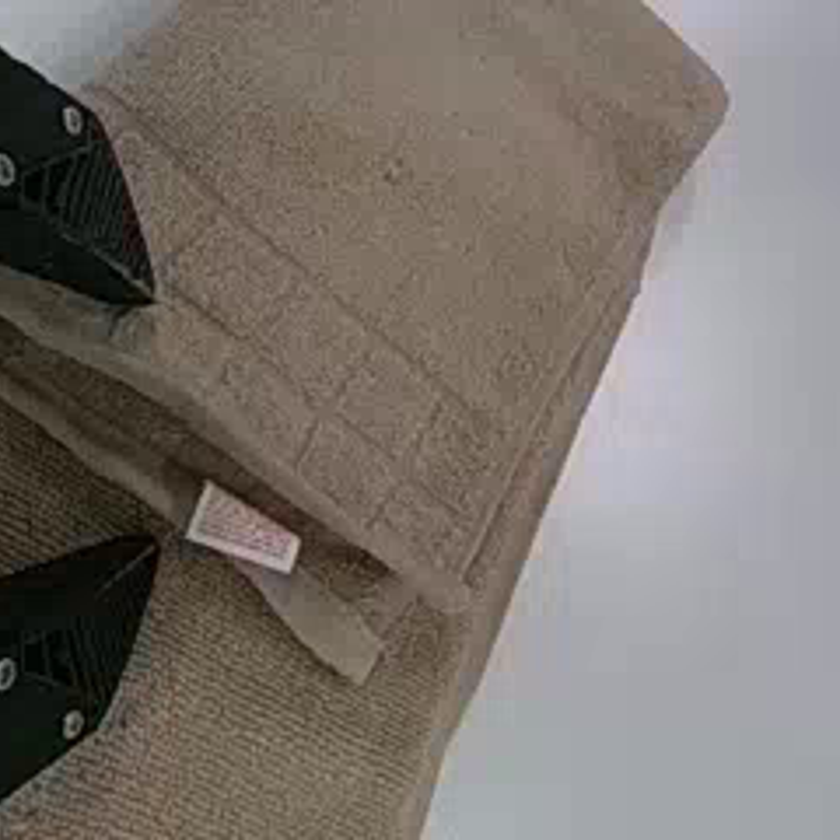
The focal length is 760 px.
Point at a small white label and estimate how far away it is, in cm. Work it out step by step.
Location: (246, 530)
Opposite edges: (197, 510), (297, 550)
Span in the image = sqrt((297 - 197)^2 + (550 - 510)^2) = 108 px
Real span ≈ 2.7 cm
Depth = focal length * real span / span in the image = 760 * 2.7 / 108 = 19.0 cm
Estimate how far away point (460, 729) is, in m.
0.233
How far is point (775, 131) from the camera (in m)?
0.404
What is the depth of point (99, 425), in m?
0.183
